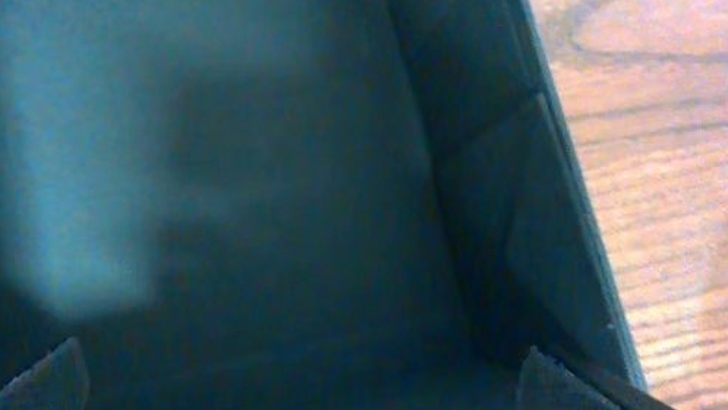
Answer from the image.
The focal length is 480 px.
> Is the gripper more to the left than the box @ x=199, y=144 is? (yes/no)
no
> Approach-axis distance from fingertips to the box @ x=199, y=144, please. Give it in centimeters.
10
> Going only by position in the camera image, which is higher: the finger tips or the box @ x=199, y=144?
the box @ x=199, y=144
